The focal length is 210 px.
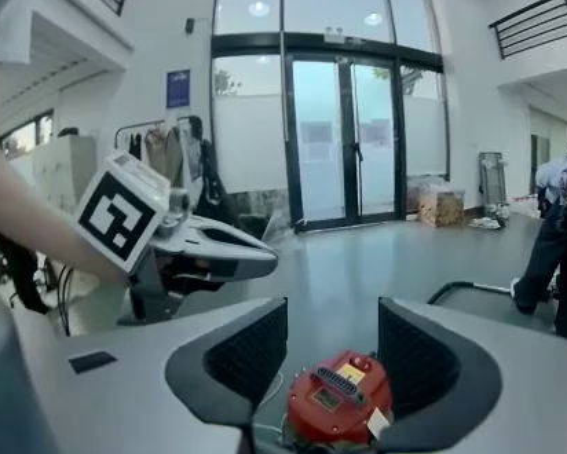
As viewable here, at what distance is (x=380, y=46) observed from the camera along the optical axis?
6.632 feet

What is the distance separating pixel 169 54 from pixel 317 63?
1846 mm

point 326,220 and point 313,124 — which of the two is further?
point 326,220

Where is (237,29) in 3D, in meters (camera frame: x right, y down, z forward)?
(-0.740, -2.498, 2.029)

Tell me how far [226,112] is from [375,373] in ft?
9.20

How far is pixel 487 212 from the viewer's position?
2.34m

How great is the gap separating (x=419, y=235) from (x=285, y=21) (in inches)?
132.73

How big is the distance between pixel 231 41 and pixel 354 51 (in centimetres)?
163.6

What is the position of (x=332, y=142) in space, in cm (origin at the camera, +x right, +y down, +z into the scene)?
(62.3, -111.7, 253.6)

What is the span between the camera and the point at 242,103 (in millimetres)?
2355

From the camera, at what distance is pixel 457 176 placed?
2517 mm

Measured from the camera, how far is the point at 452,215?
2393 mm

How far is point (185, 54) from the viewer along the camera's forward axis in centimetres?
190.7

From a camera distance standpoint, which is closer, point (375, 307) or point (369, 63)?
point (375, 307)

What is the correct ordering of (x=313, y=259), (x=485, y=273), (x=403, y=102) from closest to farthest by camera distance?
(x=485, y=273) < (x=313, y=259) < (x=403, y=102)

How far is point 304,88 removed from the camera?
7.565 ft

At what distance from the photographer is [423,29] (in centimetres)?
198.3
